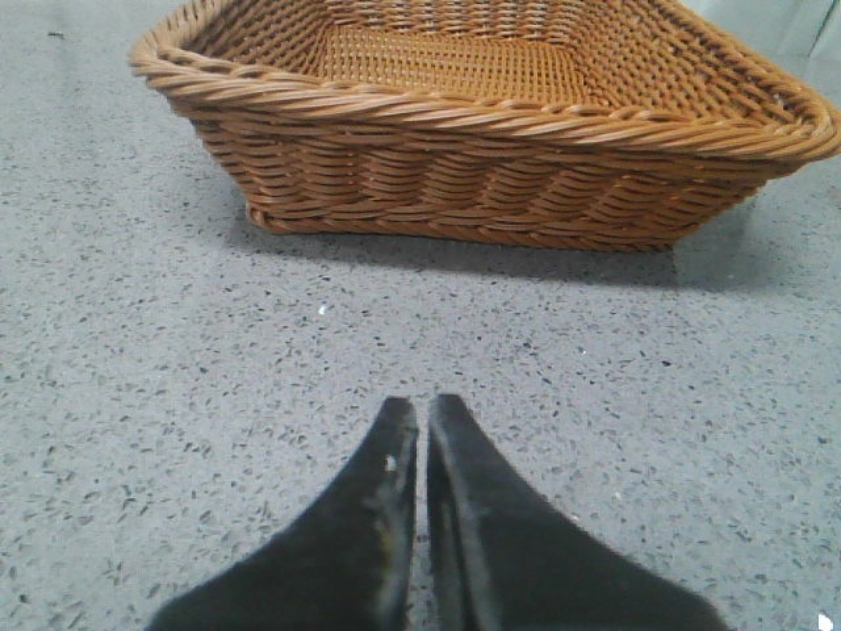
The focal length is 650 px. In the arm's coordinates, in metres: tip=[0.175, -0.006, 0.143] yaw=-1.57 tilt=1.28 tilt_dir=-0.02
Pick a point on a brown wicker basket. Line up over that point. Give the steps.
Brown wicker basket: pixel (501, 157)
Going straight down, the gripper lands at: (393, 594)
Error right in the picture ≈ 0.026 m
Error up in the picture ≈ 0.122 m
Picture right, in the arm's axes = (cos(yaw), sin(yaw)) = (cos(-1.57), sin(-1.57)) = (0.001, -1.000)
Picture up, in the arm's axes = (-sin(yaw), cos(yaw)) = (1.000, 0.001)
Move = error right · picture right + error up · picture up = 0.026 · (0.001, -1.000) + 0.122 · (1.000, 0.001) = (0.122, -0.026) m
New position = tip + move = (0.175, -0.006) + (0.122, -0.026) = (0.297, -0.032) m
Length of the move = √(0.122² + (-0.026)²) = 0.125 m
Lined up already (within 0.02 m)? 0.125 ≥ 0.02, so no
